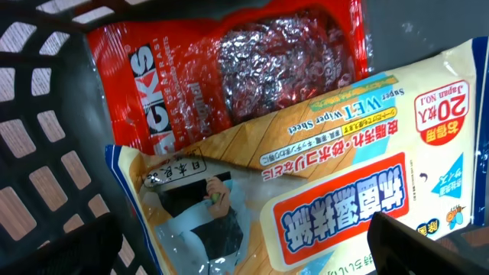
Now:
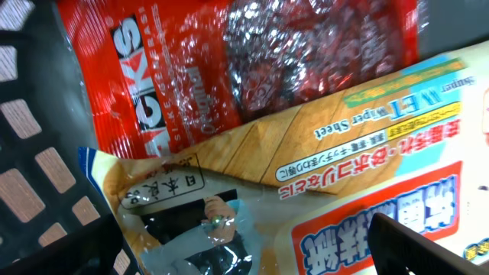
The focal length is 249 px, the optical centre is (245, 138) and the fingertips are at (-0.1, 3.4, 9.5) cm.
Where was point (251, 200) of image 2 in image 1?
[241, 180]
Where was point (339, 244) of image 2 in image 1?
[312, 221]
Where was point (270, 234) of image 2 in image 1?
[256, 210]
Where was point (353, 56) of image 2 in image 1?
[318, 74]
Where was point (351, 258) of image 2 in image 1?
[323, 234]
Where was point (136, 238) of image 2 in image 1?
[153, 213]
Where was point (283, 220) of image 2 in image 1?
[266, 198]
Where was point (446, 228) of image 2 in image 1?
[398, 209]
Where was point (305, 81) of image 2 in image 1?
[282, 93]
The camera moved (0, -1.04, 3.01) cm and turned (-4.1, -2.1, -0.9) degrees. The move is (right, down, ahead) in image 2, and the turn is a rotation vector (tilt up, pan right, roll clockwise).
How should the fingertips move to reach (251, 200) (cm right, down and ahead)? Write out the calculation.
Match in image 1: (241, 180)
Lens distortion: small
Corrected for the turn = (241, 180) rotated by (4.1, 2.1, 0.9) degrees = (250, 162)
Parallax in y = 162 - 200 = -38 px
Pixels from centre = 162 - 138 = 24 px
Depth = (focal length * move down - pixels from centre * move ahead) / parallax = (249 * (-1.04) - 24 * 3.01) / (-38) = (-258.96 - 72.24) / (-38) = -331.2 / (-38) = 8.7 cm
Right of the camera = (x - centre x) * depth / focal length = (251 - 245) * 8.7 / 249 = 0.2 cm
Down from the camera = (y - centre y) * depth / focal length = (200 - 138) * 8.7 / 249 = 2.2 cm
Offset = (right, down, depth) - fingertips = (0.2, 2.2, 8.7) - (-0.1, 3.4, 9.5) = (0.3, -1.2, -0.8) cm
Between the fingers? maybe
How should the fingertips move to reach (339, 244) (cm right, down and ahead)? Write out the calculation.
Match in image 1: (312, 221)
Lens distortion: small
Corrected for the turn = (312, 221) rotated by (4.1, 2.1, 0.9) degrees = (319, 203)
Parallax in y = 203 - 244 = -41 px
Pixels from centre = 203 - 138 = 65 px
Depth = (focal length * move down - pixels from centre * move ahead) / parallax = (249 * (-1.04) - 65 * 3.01) / (-41) = (-258.96 - 195.65) / (-41) = -454.61 / (-41) = 11.1 cm
Right of the camera = (x - centre x) * depth / focal length = (339 - 245) * 11.1 / 249 = 4.2 cm
Down from the camera = (y - centre y) * depth / focal length = (244 - 138) * 11.1 / 249 = 4.7 cm
Offset = (right, down, depth) - fingertips = (4.2, 4.7, 11.1) - (-0.1, 3.4, 9.5) = (4.3, 1.3, 1.6) cm
Between the fingers? no
